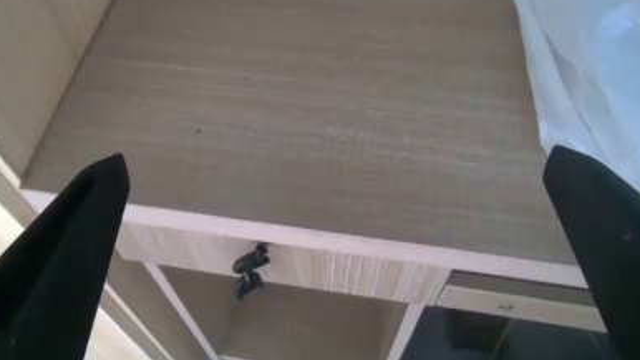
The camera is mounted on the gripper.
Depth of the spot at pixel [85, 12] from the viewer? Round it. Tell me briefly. Maybe 44 centimetres.
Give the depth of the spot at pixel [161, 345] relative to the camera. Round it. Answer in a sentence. The camera is 74 centimetres from the spot at pixel [161, 345].
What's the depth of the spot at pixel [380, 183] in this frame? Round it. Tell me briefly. Estimated at 38 centimetres.
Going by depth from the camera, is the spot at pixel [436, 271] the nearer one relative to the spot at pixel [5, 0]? No
